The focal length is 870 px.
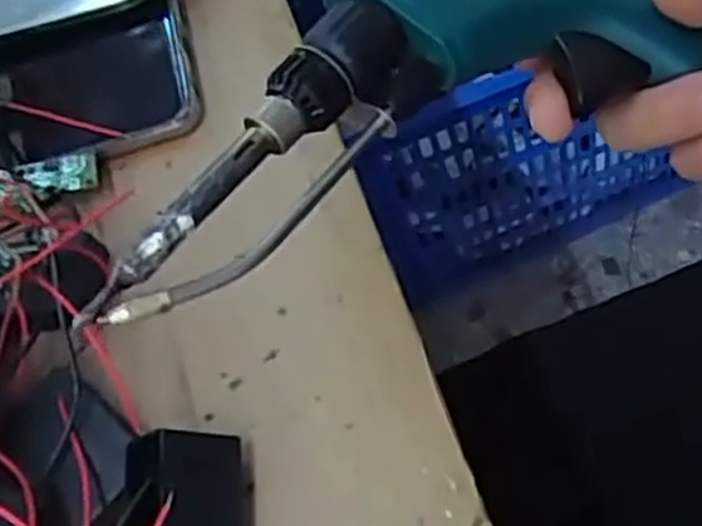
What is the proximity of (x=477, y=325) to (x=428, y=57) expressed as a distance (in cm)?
93.9

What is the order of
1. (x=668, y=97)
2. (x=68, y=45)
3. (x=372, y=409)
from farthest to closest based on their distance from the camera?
(x=68, y=45) > (x=372, y=409) > (x=668, y=97)

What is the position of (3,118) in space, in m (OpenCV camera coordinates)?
(-0.132, -0.058, 0.372)

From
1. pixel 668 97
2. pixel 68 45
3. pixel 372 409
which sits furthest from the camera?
pixel 68 45

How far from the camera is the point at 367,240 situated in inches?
12.51

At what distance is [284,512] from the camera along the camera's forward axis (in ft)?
0.951

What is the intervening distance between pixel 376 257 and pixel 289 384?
52 mm

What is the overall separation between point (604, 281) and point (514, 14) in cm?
94.1

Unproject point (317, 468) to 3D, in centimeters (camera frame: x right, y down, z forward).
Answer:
(-0.9, 6.5, 29.3)

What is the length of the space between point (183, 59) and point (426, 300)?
0.805 m

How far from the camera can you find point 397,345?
11.85 inches

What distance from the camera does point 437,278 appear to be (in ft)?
3.688

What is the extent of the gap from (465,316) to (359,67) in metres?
0.942

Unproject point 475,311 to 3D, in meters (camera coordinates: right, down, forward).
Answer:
(0.165, 0.064, 1.144)

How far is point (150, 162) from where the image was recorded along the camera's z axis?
1.169 ft

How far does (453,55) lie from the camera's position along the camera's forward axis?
22.9 centimetres

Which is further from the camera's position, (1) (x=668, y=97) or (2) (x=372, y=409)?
(2) (x=372, y=409)

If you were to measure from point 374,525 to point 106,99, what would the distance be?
0.232 metres

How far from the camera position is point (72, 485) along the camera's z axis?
0.289 meters

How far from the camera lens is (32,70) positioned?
1.277ft

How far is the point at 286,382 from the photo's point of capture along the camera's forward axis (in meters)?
0.307

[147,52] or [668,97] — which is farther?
[147,52]
